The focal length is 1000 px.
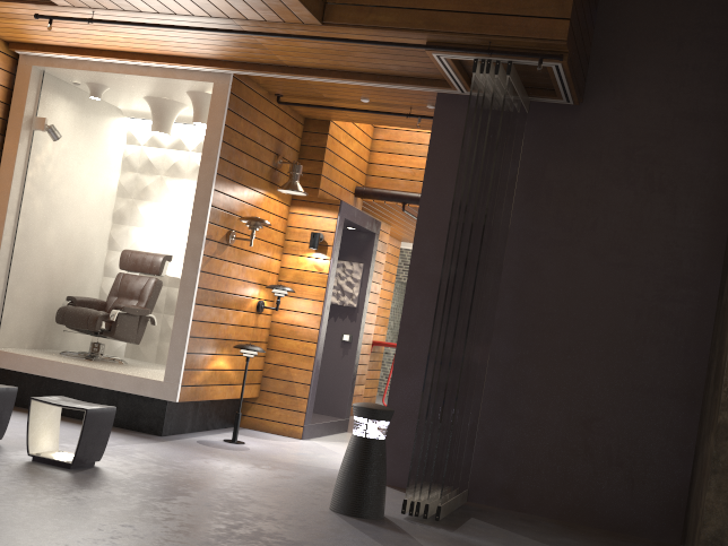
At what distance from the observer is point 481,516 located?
6877 millimetres

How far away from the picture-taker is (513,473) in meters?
7.34

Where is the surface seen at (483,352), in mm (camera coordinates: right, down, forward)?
(836, 555, 6994)

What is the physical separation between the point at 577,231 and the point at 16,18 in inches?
180

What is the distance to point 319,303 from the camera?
956cm

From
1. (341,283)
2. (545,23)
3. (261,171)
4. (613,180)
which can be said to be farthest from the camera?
(341,283)

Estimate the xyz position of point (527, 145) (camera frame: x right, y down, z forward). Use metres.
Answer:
(1.23, -0.96, 7.55)

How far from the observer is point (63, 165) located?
930 centimetres

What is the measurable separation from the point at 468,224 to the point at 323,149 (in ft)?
11.3

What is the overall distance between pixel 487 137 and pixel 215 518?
2913 mm

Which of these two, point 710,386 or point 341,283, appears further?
point 341,283

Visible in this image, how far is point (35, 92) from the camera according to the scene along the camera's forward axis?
8.77 m

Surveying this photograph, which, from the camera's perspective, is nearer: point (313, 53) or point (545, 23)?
point (545, 23)

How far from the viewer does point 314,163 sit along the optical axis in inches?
382

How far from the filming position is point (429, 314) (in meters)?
7.63

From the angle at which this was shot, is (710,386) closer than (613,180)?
Yes

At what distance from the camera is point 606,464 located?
23.5 ft

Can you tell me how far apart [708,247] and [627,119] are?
110 cm

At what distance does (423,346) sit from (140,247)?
3743 millimetres

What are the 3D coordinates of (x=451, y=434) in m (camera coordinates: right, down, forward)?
(0.56, 1.02, 6.32)

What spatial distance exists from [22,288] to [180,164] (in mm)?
2043

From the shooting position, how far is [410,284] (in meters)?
7.70

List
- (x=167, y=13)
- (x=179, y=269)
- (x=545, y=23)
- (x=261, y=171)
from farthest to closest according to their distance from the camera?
1. (x=179, y=269)
2. (x=261, y=171)
3. (x=167, y=13)
4. (x=545, y=23)
